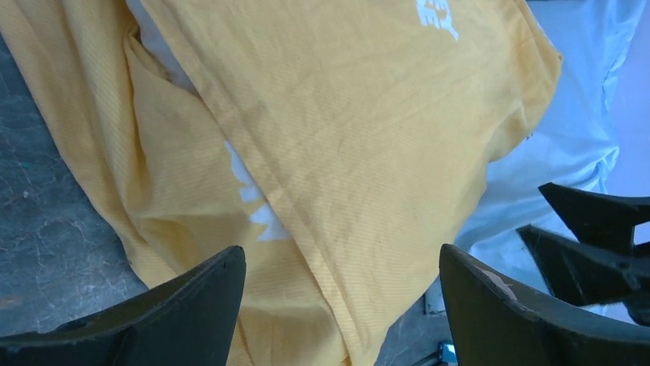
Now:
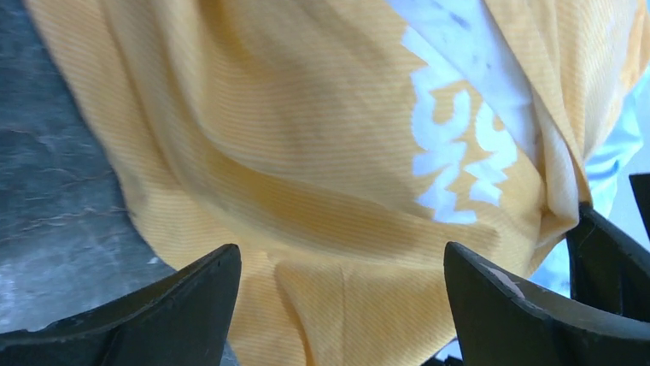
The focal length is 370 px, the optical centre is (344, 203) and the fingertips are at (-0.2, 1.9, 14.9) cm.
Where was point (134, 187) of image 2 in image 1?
[128, 245]
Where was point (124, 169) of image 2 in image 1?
[122, 235]
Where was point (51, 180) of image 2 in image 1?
[81, 247]
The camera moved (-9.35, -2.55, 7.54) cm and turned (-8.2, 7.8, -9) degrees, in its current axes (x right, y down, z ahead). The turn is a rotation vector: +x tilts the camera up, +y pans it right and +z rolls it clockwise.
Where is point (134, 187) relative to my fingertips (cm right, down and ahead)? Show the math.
Match in image 1: (128, 245)
Lens distortion: small
With the camera's turn undone = (128, 245) rotated by (8.2, -7.8, 9) degrees = (54, 152)
Disparity in x = 54 - 134 = -80 px
Pixels from centre = 54 - 344 = -290 px
Depth = (focal length × move right - pixels from centre × move ahead) / disparity = (370 × (-9.35) - (-290) × 7.54) / (-80) = (-3459.5 - (-2186.6)) / (-80) = -1272.9 / (-80) = 15.9 cm
Right of the camera = (x - centre x) × depth / focal length = (134 - 344) × 15.9 / 370 = -9.0 cm
Down from the camera = (y - centre y) × depth / focal length = (187 - 203) × 15.9 / 370 = -0.7 cm
From the fingertips = (right, down, depth) - fingertips = (-9.0, -0.7, 15.9) - (-0.2, 1.9, 14.9) = (-8.8, -2.6, 1.0) cm
Between the fingers? no
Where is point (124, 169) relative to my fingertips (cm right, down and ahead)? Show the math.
Match in image 1: (122, 235)
Lens distortion: small
With the camera's turn undone = (122, 235) rotated by (8.2, -7.8, 9) degrees = (47, 140)
Disparity in x = 47 - 124 = -77 px
Pixels from centre = 47 - 344 = -297 px
Depth = (focal length × move right - pixels from centre × move ahead) / disparity = (370 × (-9.35) - (-297) × 7.54) / (-77) = (-3459.5 - (-2239.38)) / (-77) = -1220.12 / (-77) = 15.8 cm
Right of the camera = (x - centre x) × depth / focal length = (124 - 344) × 15.8 / 370 = -9.4 cm
Down from the camera = (y - centre y) × depth / focal length = (169 - 203) × 15.8 / 370 = -1.5 cm
From the fingertips = (right, down, depth) - fingertips = (-9.4, -1.5, 15.8) - (-0.2, 1.9, 14.9) = (-9.2, -3.4, 0.9) cm
Between the fingers? no
